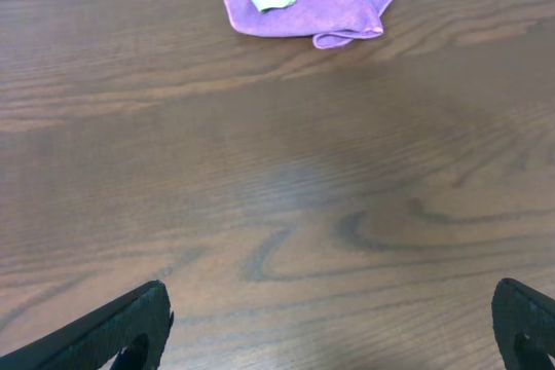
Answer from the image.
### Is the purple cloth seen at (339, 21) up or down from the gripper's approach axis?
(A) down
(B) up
B

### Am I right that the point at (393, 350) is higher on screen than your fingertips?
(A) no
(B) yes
A

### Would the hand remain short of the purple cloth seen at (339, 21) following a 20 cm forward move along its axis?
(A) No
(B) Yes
B

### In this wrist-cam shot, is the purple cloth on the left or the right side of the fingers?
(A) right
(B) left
A

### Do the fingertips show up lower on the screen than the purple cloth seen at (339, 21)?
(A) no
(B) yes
B

